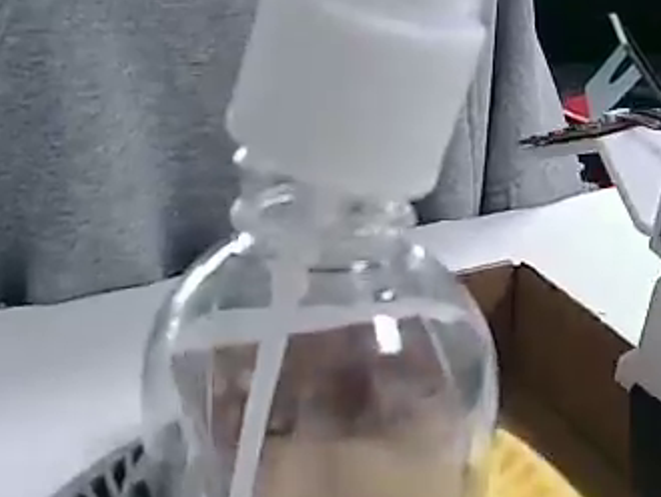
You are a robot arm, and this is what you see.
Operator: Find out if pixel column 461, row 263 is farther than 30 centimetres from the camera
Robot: yes
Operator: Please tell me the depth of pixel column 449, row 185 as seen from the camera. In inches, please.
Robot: ~21.0 inches
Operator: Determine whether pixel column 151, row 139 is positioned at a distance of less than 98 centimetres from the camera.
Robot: yes
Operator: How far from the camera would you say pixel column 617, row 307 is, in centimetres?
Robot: ~45.5 centimetres
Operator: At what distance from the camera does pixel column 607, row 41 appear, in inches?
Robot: ~66.3 inches
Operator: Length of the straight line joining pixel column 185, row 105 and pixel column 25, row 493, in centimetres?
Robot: ~20.0 centimetres
